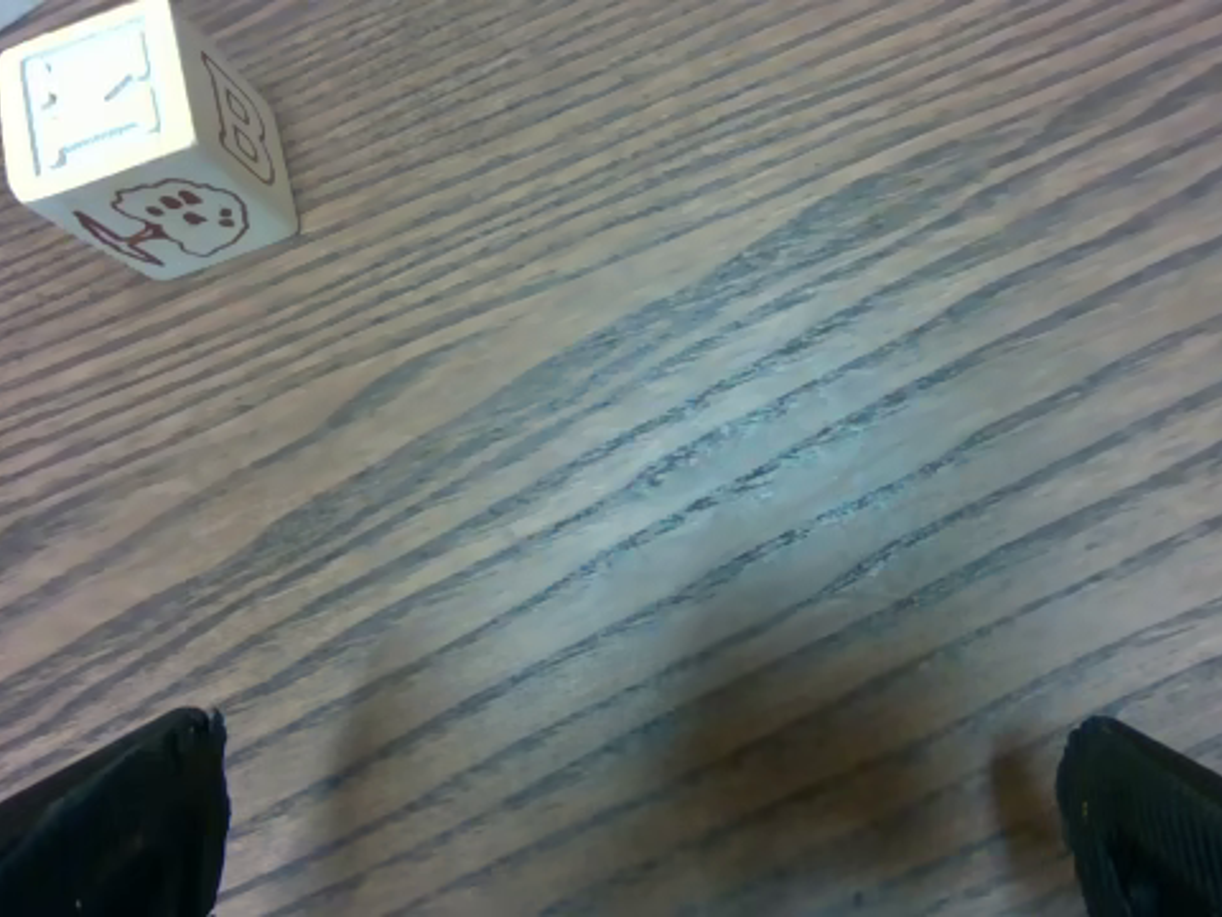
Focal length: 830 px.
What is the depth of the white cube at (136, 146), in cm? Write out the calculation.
Physical span ~ 4.2 cm
Opposite edges: (14, 190), (261, 102)
Span in the image = sqrt((261 - 14)**2 + (190 - 102)**2) = 262 px
Distance from the camera = focal length * physical span / span in the image = 830 * 4.2 / 262 = 13.3 cm
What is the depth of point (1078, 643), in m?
0.124
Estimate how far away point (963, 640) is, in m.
0.126
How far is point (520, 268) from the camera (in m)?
0.148
